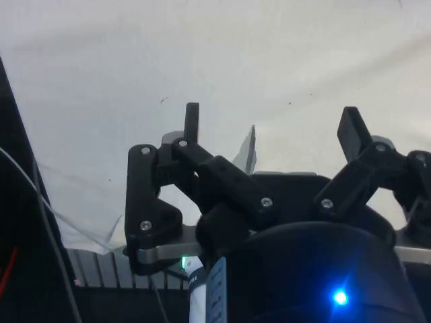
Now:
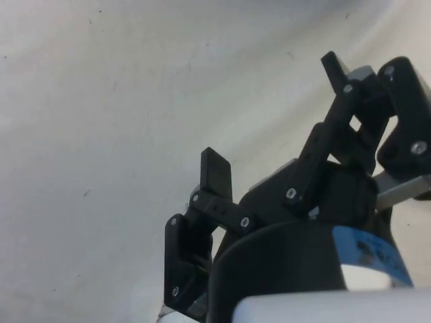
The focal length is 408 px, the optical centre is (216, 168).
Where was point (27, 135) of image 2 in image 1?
[121, 34]
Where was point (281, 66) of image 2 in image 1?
[389, 10]
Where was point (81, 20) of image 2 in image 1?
out of view
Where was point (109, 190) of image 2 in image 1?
[185, 100]
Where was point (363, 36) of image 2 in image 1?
out of view
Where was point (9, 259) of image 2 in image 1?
[74, 147]
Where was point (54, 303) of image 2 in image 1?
[106, 191]
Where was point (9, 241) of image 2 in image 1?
[78, 131]
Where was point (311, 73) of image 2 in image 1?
[414, 22]
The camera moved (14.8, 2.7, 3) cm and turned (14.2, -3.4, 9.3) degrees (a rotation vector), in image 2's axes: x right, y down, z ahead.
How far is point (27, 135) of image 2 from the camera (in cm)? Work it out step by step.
In image 1: (121, 34)
Lens distortion: small
Without the rotation = (121, 34) rotated by (-14.2, 3.4, -9.3) degrees = (138, 154)
Disparity in x = 138 - 27 = 111 px
Pixels from centre = 138 - 216 = -78 px
Depth = (focal length · move right - pixels from centre · move ahead) / disparity = (408 · 14.8 - (-78) · 3) / 111 = (6038.4 - (-234)) / 111 = 6272.4 / 111 = 56.5 cm
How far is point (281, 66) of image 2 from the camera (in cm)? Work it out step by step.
In image 1: (389, 10)
Lens distortion: small
Without the rotation = (389, 10) rotated by (-14.2, 3.4, -9.3) degrees = (386, 89)
Disparity in x = 386 - 281 = 105 px
Pixels from centre = 386 - 216 = 170 px
Depth = (focal length · move right - pixels from centre · move ahead) / disparity = (408 · 14.8 - 170 · 3) / 105 = (6038.4 - 510) / 105 = 5528.4 / 105 = 52.7 cm
